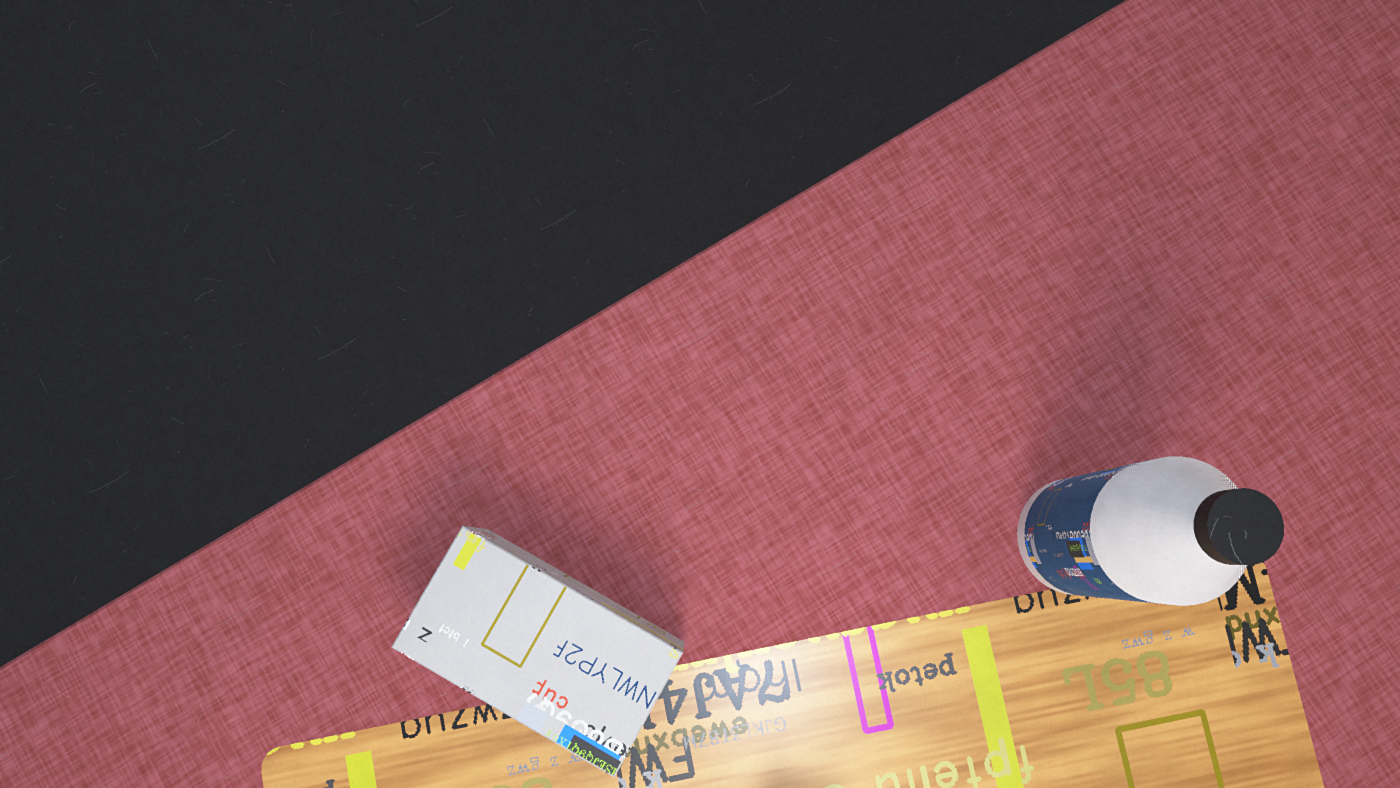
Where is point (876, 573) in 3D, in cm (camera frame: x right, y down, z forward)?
(10.0, 10.2, 65.5)

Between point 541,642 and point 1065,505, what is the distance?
0.27 m

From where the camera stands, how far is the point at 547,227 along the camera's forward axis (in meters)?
1.66

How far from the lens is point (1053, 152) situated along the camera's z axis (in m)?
0.69

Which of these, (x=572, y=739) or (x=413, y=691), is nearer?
(x=572, y=739)

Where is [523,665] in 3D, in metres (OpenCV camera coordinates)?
(-0.088, 0.135, 0.575)

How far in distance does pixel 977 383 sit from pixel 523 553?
0.905 ft

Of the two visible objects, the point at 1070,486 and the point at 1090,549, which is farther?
the point at 1070,486

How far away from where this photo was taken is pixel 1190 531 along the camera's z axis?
0.47m

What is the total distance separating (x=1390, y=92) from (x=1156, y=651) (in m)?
0.36

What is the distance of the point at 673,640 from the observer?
0.61m

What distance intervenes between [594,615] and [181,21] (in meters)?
1.49

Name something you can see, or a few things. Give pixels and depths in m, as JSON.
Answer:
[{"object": "bottle", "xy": [1147, 532], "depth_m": 0.493}]

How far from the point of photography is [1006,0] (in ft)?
5.61

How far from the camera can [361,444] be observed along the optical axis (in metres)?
1.62

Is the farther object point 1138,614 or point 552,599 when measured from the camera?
point 1138,614

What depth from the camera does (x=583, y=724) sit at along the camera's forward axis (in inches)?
22.48

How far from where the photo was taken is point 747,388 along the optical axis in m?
0.67
